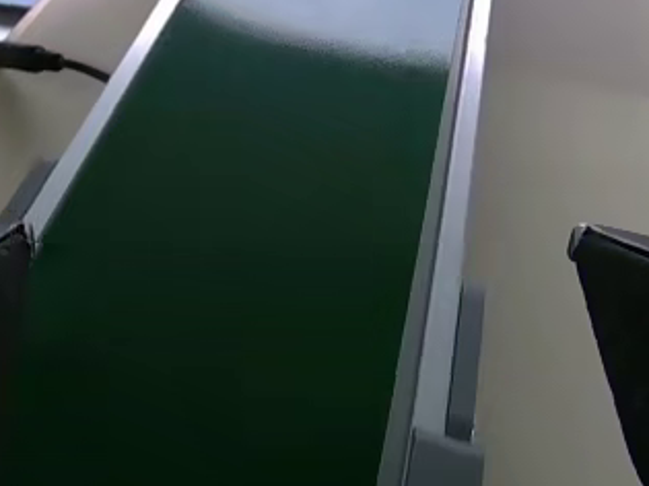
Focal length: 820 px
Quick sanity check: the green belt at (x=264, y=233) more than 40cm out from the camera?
no
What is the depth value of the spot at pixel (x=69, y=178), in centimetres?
about 17.9cm
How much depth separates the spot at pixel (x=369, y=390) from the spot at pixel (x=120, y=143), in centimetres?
about 3.7cm
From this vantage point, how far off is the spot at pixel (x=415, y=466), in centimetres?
about 13.9cm
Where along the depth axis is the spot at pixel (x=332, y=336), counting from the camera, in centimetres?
about 15.8cm
